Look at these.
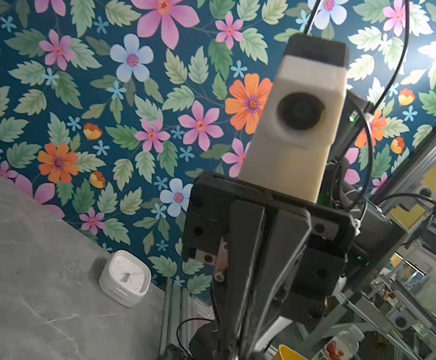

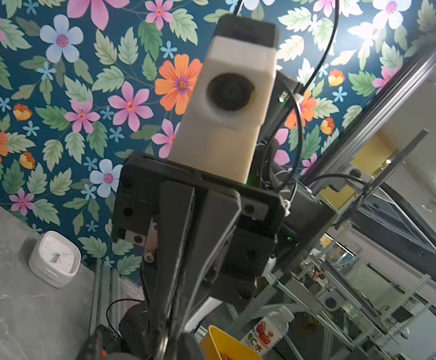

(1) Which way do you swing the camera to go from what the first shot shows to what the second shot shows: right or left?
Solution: right
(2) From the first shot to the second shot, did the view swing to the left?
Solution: no
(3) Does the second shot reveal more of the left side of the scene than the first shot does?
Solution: no
